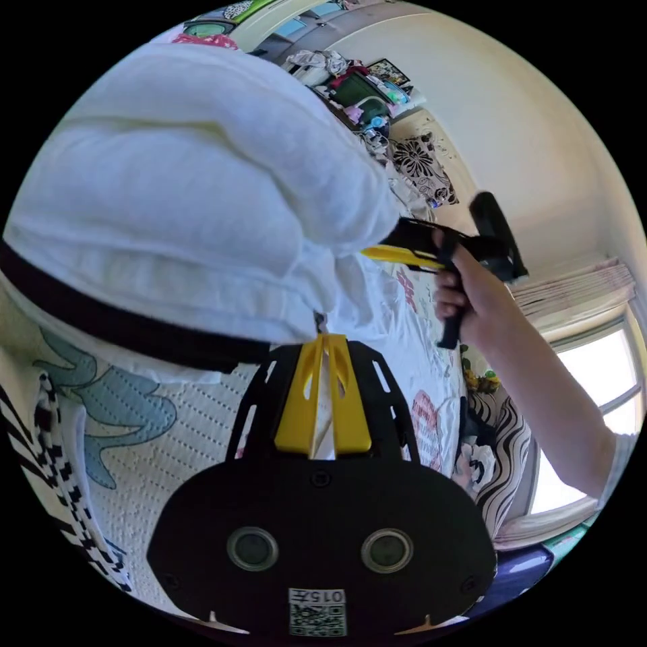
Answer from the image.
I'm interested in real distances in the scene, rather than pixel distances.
[INFO] distance pixel column 404, row 332 to pixel column 443, row 209: 176.4 cm
[INFO] pixel column 195, row 436 camera range: 12.1 cm
[INFO] camera range to pixel column 420, row 381: 44.4 cm
[INFO] camera range to pixel column 443, row 209: 138.4 cm
[INFO] 3D dist pixel column 420, row 381 to pixel column 450, row 362: 42.8 cm
[INFO] pixel column 404, row 332 z-depth: 43.4 cm
[INFO] real distance pixel column 195, row 436 to pixel column 416, row 330: 53.2 cm
[INFO] depth at pixel column 364, row 429: 6.5 cm
